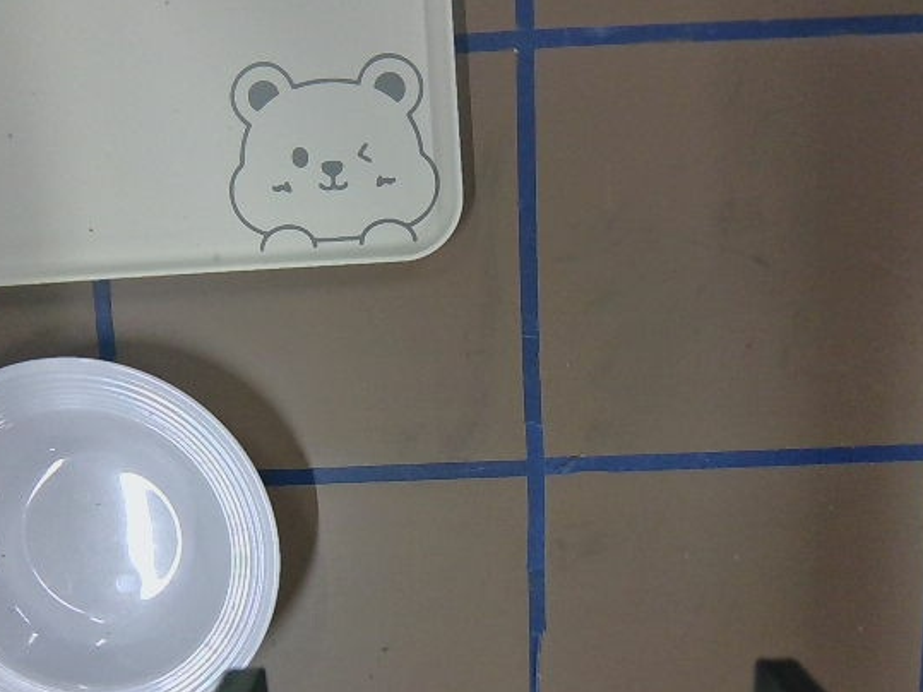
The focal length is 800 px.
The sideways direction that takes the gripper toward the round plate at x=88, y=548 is left.
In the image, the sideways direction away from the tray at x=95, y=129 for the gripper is right.
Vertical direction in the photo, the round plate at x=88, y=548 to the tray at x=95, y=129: up.
